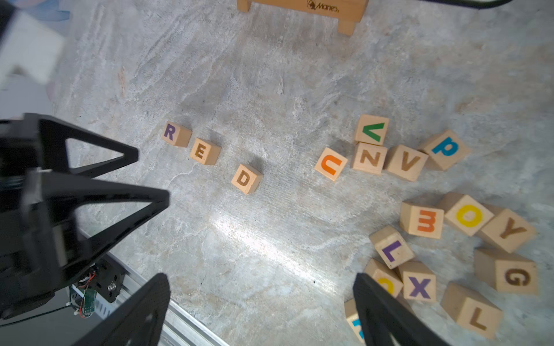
gripper lateral delta to the block at pixel (466, 214)	20.3 centimetres right
